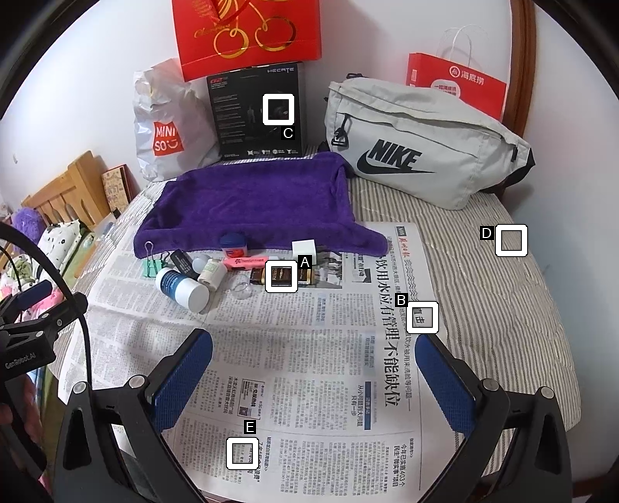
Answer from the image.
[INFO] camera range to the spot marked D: 33.4 cm.
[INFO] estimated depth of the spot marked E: 16.1 cm.
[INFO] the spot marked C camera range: 43.8 cm.
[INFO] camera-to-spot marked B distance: 24.7 cm.
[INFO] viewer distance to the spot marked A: 28.7 cm.
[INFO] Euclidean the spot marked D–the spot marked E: 51.9 cm.
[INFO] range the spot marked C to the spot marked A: 38.3 cm.
